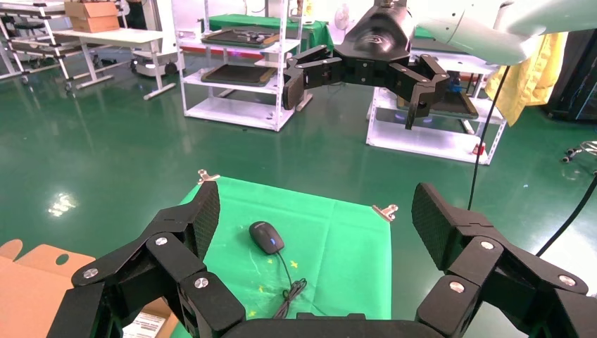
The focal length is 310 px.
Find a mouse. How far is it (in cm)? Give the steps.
Pixel: (266, 237)
Edges: (256, 244), (275, 229)
Span in the image = √((275 - 256)² + (244 - 229)²) = 24 px
True span ≈ 6.8 cm
Distance from the camera = focal length × true span / span in the image = 310 × 6.8 / 24 = 87.8 cm
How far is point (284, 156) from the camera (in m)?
2.417
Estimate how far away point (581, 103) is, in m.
3.049
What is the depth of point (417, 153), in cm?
255.0
